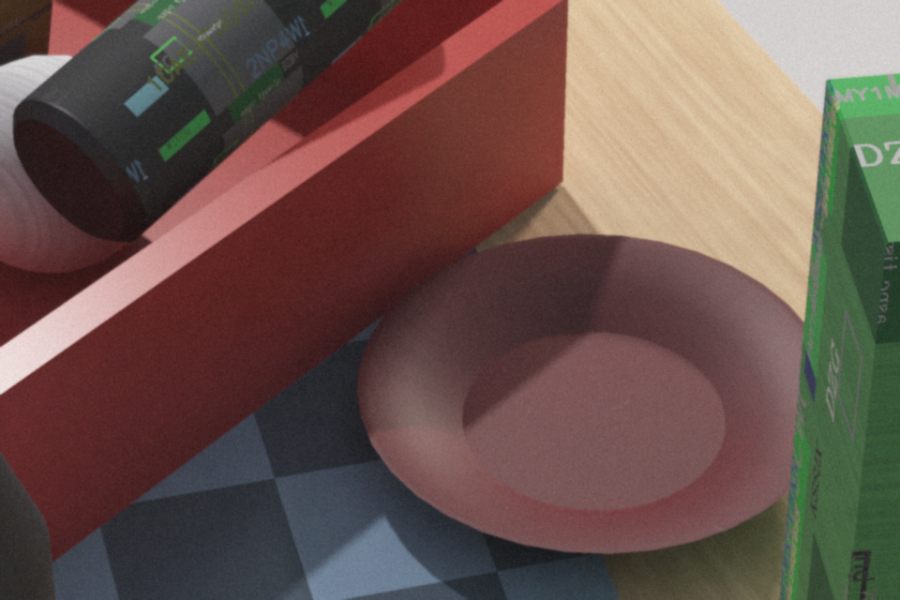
[request] Which object has the greater depth, the plate seen at x=587, y=393 or the point at x=848, y=556?
[reply] The plate seen at x=587, y=393.
[request] Is the camera more than 60 inches away from the point at x=49, y=557?
[reply] No.
[request] Range to the point at x=666, y=394?
[reply] Around 43.6 inches.
[request] At what distance from the camera does the point at x=453, y=450 appear?
[reply] Around 42.6 inches.
[request] Say how far the plate seen at x=587, y=393 is from the point at x=666, y=394.
[reply] Around 0.9 inches.
[request] depth from camera for the point at x=163, y=384
[reply] Around 41.8 inches.
[request] From where this photo was taken, how far away is the point at x=331, y=461?
[reply] Around 42.9 inches.
